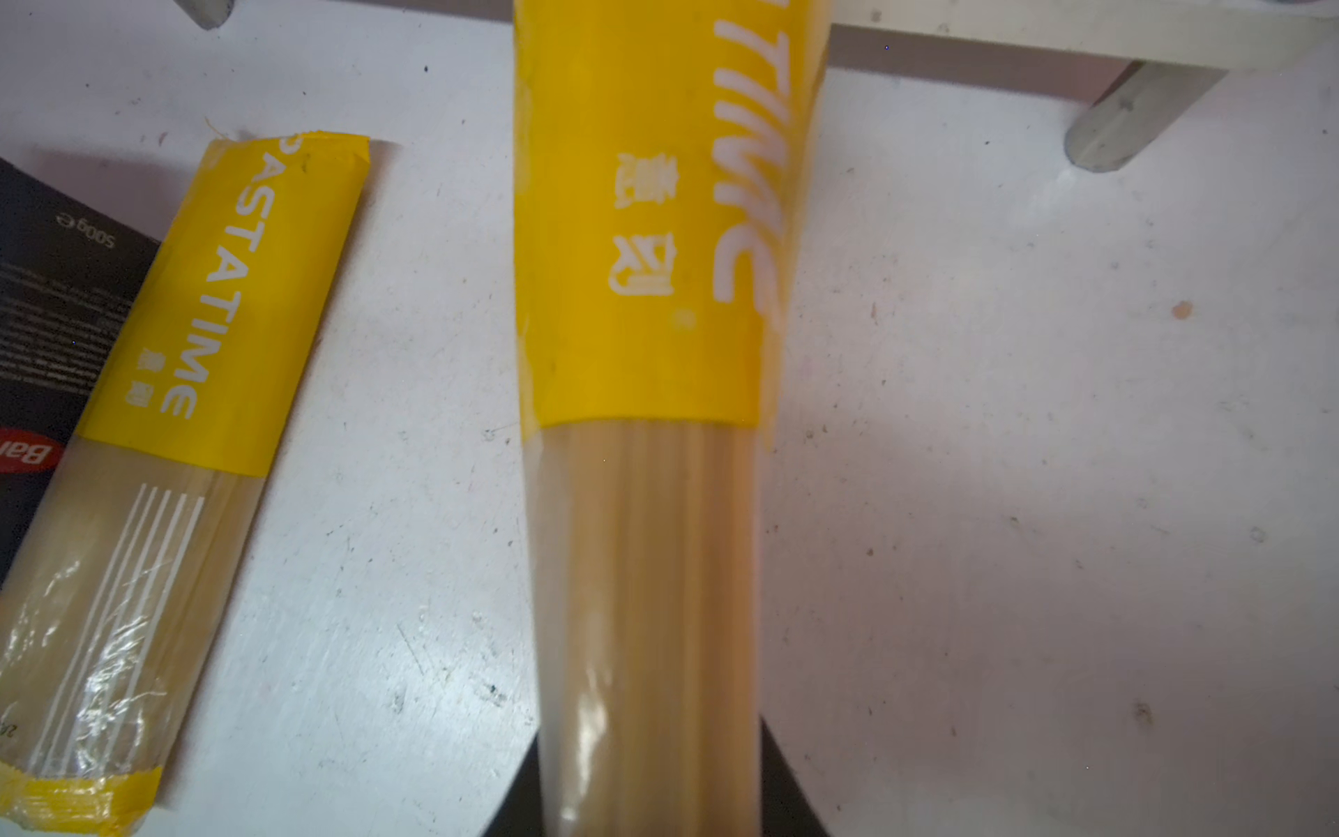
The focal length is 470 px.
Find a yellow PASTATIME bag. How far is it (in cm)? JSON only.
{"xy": [192, 396], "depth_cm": 18.9}
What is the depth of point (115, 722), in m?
0.170
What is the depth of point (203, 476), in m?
0.186
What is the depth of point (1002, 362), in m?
0.180
